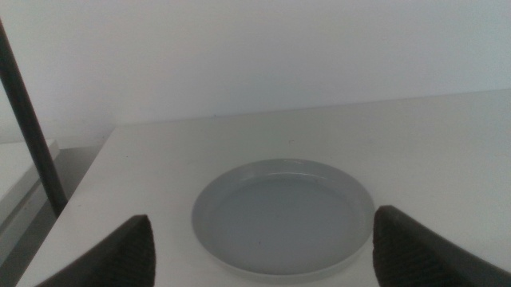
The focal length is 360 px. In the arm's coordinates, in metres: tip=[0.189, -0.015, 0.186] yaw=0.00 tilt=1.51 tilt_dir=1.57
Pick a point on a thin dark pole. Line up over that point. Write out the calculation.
Thin dark pole: pixel (29, 127)
Going straight down, the gripper lands: below the image
Error right in the image ~ -0.252 m
Error up in the image ~ 0.277 m
Image right, in the arm's axes = (cos(yaw), sin(yaw)) = (cos(0.00), sin(0.00)) = (1.000, 0.000)
Image up, in the arm's axes = (-sin(yaw), cos(yaw)) = (0.000, 1.000)
Move = error right * image right + error up * image up = -0.252 * (1.000, 0.000) + 0.277 * (0.000, 1.000) = (-0.252, 0.277) m
Goal = tip + move = (0.189, -0.015) + (-0.252, 0.277) = (-0.063, 0.262) m
Distance to move = sqrt((-0.252)**2 + 0.277**2) = 0.374 m
Already lined up (within 0.02 m)? 0.374 >= 0.02, so no
